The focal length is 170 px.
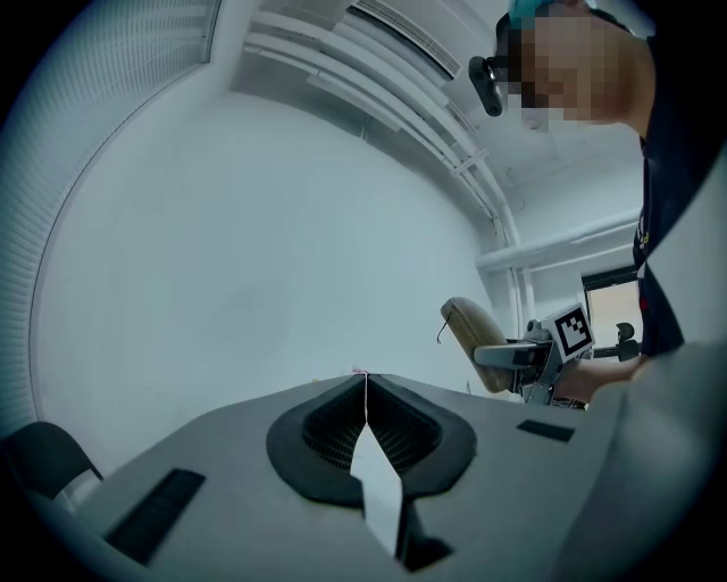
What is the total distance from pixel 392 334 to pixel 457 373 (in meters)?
0.84

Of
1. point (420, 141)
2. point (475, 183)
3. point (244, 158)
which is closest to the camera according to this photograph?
point (244, 158)

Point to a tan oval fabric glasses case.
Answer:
[468,333]

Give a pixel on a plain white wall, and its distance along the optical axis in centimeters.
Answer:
[251, 251], 60.7 centimeters

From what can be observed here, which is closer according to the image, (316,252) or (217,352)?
(217,352)

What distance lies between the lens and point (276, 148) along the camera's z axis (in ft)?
2.37

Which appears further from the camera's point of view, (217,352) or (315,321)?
(315,321)

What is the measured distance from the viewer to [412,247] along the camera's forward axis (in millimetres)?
1181

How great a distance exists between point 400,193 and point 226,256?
4.071 ft

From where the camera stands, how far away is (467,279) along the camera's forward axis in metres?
1.62

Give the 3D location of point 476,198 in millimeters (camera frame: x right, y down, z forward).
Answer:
(1347, -1109, 1697)

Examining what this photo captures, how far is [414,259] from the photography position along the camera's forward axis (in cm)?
116.0

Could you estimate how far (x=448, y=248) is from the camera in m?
1.49

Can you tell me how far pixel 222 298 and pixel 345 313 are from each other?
52.0 cm

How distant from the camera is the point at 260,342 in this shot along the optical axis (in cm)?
57.5

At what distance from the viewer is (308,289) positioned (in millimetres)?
719

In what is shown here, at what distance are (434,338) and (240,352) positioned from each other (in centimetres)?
113.9

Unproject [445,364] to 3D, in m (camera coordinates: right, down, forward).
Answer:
(0.624, 0.565, 1.181)

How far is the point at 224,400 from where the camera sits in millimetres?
454
